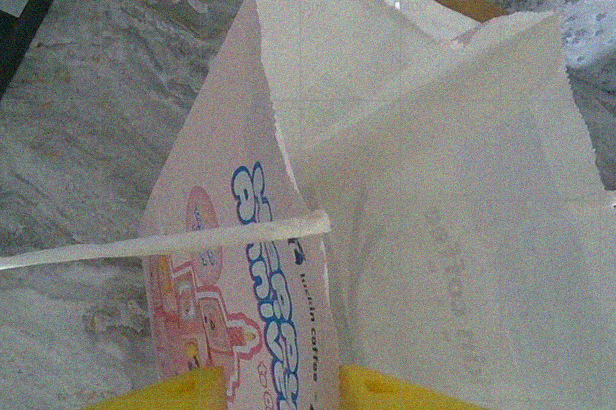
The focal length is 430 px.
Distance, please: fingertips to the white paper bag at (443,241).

about 13.1 centimetres

